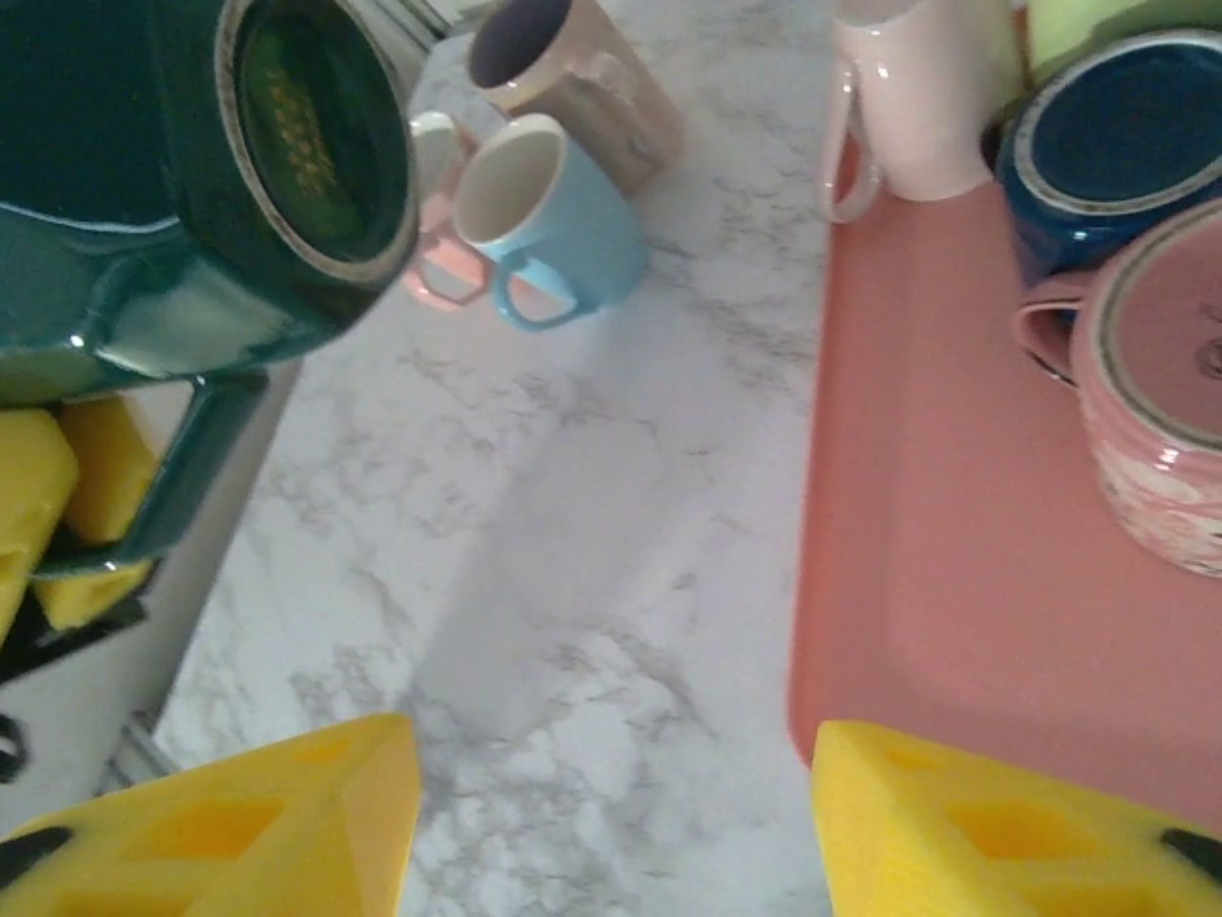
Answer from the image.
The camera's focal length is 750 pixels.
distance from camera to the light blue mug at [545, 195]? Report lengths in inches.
The light blue mug at [545, 195] sits 15.5 in from the camera.
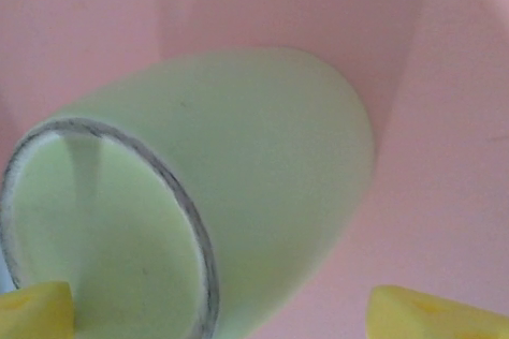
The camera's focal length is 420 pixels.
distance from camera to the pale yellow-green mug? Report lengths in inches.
The pale yellow-green mug sits 3.0 in from the camera.
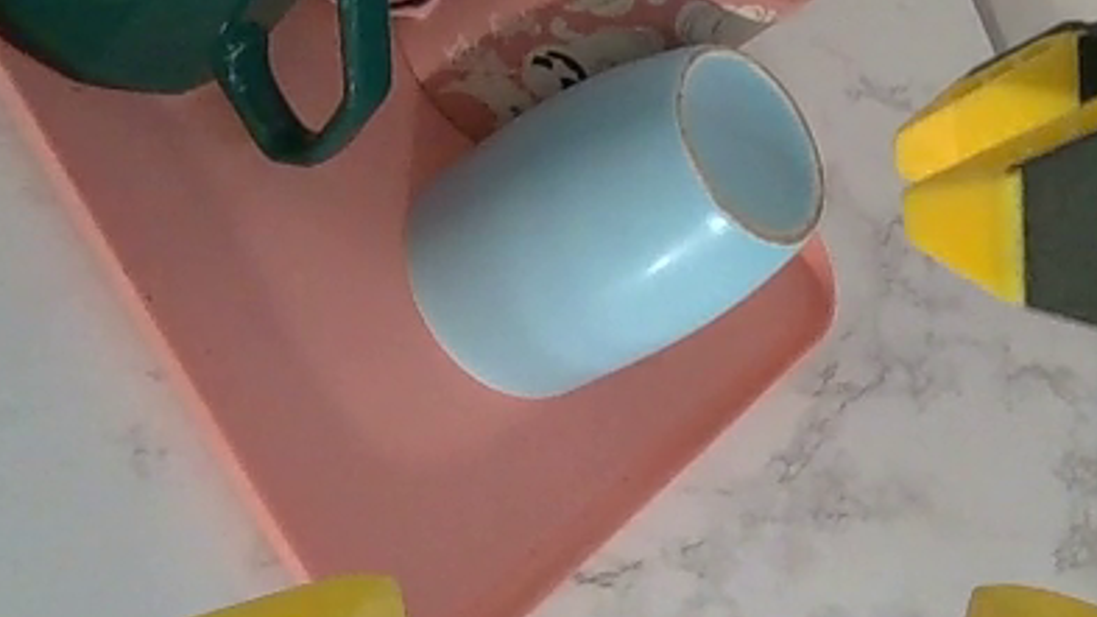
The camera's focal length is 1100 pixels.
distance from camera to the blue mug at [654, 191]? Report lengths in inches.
The blue mug at [654, 191] sits 10.7 in from the camera.
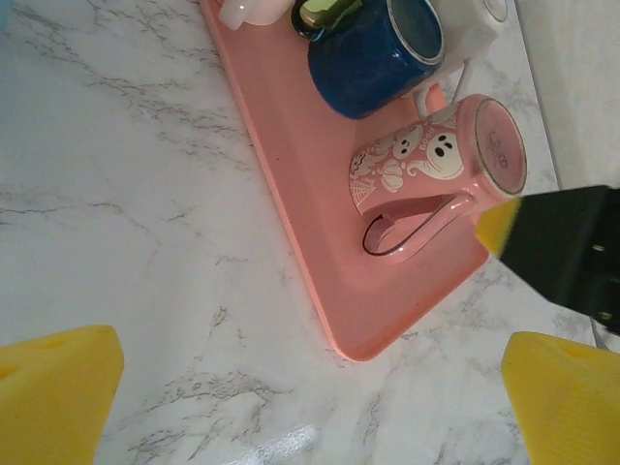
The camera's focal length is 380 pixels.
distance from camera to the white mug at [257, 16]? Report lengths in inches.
The white mug at [257, 16] sits 11.7 in from the camera.
